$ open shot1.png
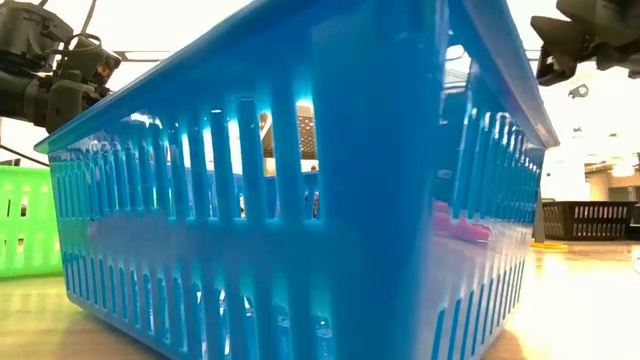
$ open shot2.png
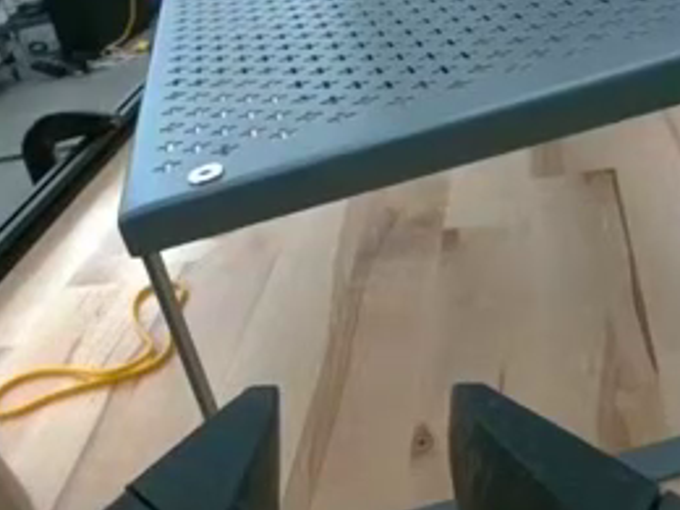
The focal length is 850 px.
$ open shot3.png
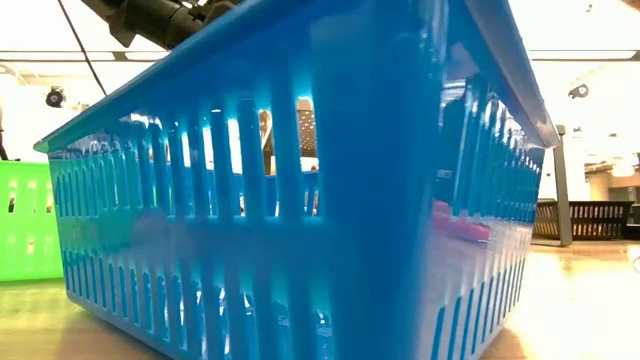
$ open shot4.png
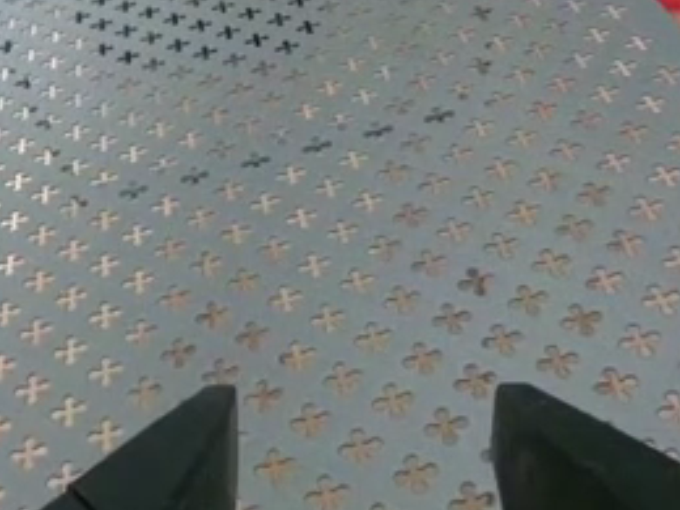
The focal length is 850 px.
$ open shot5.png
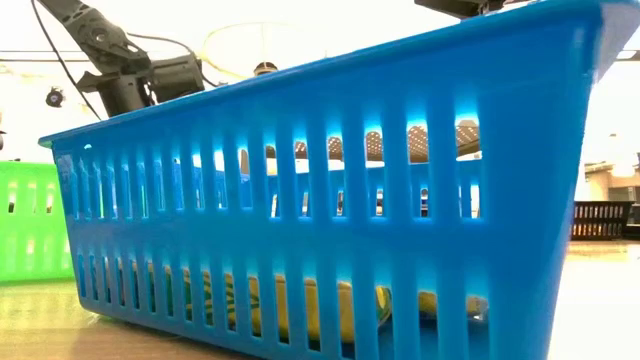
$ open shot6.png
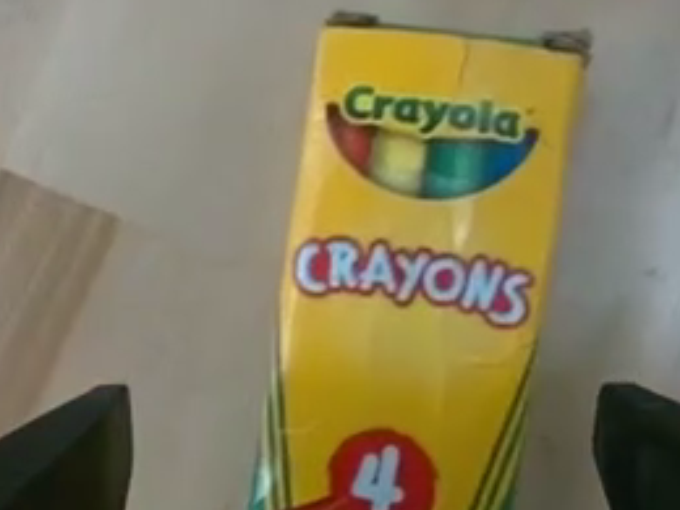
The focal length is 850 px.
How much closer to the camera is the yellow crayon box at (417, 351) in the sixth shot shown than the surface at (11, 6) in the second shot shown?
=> 467.2 centimetres.
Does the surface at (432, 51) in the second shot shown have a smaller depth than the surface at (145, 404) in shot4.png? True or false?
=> False.
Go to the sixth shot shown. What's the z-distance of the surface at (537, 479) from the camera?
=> Roughly 12.8 centimetres.
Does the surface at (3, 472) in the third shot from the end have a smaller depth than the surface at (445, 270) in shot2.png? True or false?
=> True.
